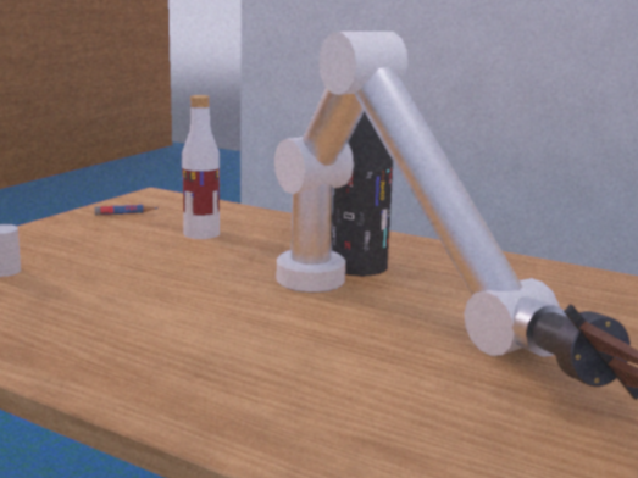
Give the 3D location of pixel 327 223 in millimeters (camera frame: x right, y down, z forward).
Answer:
(11, -21, 1058)

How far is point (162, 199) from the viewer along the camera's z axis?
59.42 inches

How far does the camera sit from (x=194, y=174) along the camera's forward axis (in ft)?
4.076

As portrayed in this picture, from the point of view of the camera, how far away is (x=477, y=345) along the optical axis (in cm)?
90.3

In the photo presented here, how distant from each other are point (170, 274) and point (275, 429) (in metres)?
0.437

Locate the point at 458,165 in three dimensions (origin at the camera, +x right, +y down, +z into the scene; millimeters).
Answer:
(290, -154, 1621)

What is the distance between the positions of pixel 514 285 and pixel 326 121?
0.303 meters

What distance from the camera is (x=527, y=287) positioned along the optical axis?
0.896 meters

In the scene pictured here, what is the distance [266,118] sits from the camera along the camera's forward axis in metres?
1.825

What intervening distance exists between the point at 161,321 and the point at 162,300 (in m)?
0.067

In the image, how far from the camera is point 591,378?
0.760 meters

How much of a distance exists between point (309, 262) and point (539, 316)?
342 millimetres

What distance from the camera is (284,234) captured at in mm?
1310

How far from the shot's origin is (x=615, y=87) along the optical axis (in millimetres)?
1433

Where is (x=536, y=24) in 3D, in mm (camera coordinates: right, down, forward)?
(414, -408, 1473)

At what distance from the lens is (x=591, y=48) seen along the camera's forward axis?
56.54 inches

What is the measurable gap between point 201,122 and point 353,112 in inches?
14.21

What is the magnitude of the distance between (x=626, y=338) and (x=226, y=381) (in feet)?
1.320
